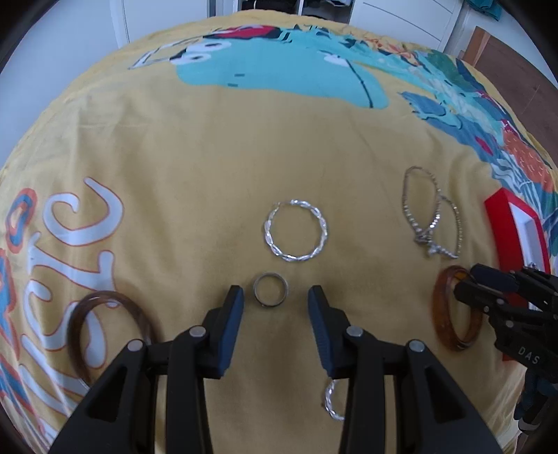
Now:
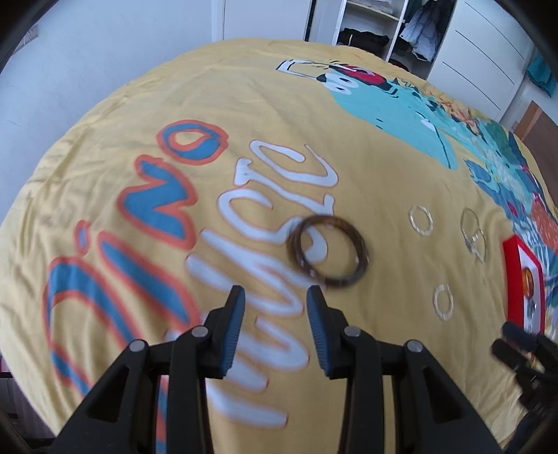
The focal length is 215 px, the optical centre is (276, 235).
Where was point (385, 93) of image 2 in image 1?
[272, 42]
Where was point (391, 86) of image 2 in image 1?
[283, 31]
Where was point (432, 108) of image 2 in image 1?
[349, 45]
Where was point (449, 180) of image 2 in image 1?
[371, 127]
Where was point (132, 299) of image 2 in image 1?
out of view
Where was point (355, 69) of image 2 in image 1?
[238, 29]
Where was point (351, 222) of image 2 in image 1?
[131, 296]
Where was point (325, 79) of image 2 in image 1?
[182, 54]
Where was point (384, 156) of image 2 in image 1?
[222, 130]
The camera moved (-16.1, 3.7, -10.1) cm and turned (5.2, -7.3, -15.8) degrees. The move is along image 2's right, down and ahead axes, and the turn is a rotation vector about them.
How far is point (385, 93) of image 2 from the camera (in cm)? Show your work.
In image 1: (272, 42)
Lens distortion: too large to triangulate
Depth by eye ≈ 42.5 cm
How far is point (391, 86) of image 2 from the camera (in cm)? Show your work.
In image 1: (283, 31)
Lens distortion: too large to triangulate
Depth by eye ≈ 46.1 cm
